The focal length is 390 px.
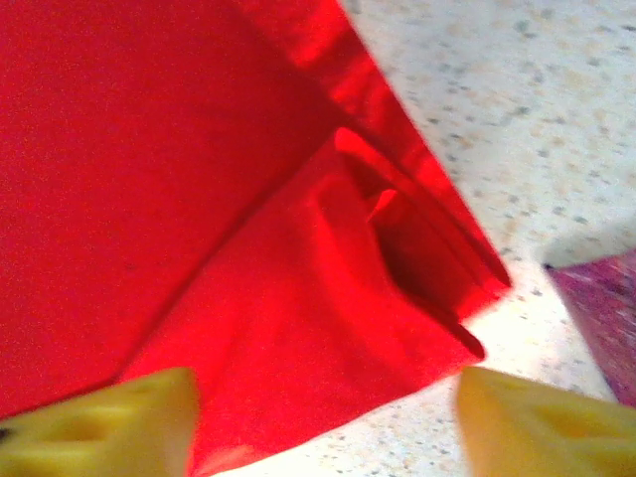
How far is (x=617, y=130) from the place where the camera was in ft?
0.377

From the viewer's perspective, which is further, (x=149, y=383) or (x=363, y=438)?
(x=363, y=438)

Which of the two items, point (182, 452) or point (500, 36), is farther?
point (500, 36)

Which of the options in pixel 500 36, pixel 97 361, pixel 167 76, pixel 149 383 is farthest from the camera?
pixel 97 361

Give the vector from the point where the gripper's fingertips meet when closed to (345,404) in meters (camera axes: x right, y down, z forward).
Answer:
(0.009, 0.028, 0.057)

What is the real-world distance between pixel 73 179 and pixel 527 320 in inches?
7.88

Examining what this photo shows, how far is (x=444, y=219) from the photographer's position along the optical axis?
133 millimetres

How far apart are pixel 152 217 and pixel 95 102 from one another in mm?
54

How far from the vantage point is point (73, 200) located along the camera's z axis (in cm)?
18.2

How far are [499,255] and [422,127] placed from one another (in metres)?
0.051

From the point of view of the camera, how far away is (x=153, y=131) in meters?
0.161

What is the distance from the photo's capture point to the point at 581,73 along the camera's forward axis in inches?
4.51

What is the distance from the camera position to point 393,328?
0.134 m

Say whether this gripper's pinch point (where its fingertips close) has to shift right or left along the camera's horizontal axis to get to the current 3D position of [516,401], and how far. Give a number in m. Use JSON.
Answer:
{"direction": "right", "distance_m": 0.035}

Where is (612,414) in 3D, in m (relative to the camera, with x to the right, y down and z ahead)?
(0.050, 0.030, 0.066)

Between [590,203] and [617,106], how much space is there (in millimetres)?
29

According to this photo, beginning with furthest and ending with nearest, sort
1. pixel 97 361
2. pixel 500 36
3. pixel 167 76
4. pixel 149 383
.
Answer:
pixel 97 361 > pixel 167 76 > pixel 500 36 > pixel 149 383

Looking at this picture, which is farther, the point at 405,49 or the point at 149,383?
the point at 405,49

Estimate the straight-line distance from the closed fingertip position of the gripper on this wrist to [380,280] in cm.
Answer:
4.6

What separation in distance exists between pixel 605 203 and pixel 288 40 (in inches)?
4.61

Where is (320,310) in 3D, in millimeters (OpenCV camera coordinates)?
(0, 24, 139)

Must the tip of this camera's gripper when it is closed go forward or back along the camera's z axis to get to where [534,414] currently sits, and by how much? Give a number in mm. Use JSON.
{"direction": "back", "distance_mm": 26}

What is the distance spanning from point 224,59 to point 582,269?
0.142 m

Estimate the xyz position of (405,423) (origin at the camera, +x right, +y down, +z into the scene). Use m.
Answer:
(0.035, 0.074, 0.158)

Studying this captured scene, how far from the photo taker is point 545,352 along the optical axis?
135mm

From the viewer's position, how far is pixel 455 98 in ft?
0.414

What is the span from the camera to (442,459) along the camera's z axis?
15.7 centimetres
